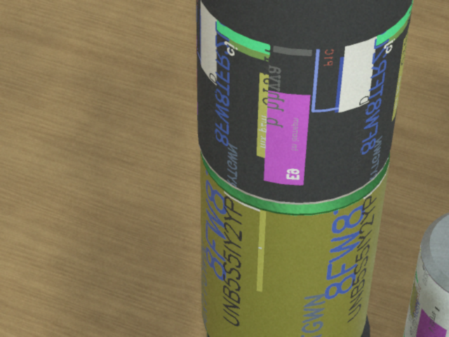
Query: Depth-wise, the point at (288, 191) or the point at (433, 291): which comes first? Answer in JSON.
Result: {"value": "point at (288, 191)"}
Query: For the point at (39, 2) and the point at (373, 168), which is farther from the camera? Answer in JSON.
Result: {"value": "point at (39, 2)"}
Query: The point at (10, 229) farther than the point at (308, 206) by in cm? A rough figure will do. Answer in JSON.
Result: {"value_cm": 33}
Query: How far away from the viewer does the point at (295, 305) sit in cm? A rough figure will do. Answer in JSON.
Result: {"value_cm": 47}
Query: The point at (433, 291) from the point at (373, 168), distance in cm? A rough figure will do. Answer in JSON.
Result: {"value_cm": 18}
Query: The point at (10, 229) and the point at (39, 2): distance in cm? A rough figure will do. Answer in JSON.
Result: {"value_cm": 25}
